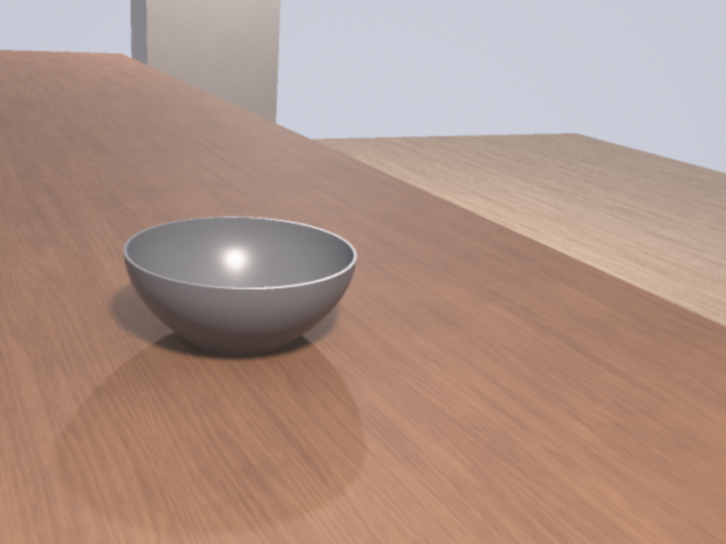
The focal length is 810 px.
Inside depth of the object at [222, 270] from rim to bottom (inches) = 1.8
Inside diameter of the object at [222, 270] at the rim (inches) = 4.8
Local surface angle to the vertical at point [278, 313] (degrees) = 21
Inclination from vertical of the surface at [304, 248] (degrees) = 20
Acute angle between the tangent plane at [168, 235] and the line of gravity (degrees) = 10
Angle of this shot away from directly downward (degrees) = 71
